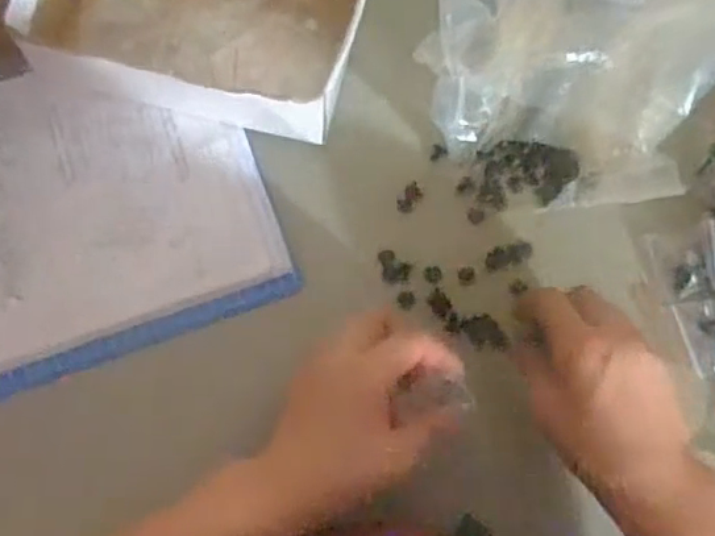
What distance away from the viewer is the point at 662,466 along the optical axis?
1.294 feet

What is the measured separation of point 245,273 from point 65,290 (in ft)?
0.410

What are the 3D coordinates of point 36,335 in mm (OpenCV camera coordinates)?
(-219, 45, 487)

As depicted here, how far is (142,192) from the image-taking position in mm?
513

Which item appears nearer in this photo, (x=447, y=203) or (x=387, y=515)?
(x=387, y=515)

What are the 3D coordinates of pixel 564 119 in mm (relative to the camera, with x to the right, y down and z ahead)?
(134, -98, 483)

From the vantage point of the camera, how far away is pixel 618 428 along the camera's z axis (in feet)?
1.320

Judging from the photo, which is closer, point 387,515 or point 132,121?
point 387,515

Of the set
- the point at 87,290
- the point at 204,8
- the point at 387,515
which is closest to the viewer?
the point at 387,515

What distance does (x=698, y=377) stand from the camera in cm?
50.4

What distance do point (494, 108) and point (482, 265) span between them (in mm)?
109

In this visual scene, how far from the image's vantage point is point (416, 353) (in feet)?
1.441

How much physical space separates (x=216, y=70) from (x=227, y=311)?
0.181m

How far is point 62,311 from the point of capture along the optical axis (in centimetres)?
49.2

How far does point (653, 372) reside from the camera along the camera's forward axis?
1.392 feet

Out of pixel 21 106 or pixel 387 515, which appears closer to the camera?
pixel 387 515

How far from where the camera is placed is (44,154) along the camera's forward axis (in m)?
0.517

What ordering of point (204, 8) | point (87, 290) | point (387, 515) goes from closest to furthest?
point (387, 515) → point (87, 290) → point (204, 8)

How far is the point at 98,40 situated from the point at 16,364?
0.809 ft

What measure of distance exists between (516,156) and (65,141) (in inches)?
13.00

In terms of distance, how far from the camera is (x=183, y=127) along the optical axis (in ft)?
1.718

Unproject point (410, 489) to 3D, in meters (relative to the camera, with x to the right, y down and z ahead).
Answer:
(0.028, 0.121, 0.409)

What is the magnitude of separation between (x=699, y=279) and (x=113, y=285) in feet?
1.313
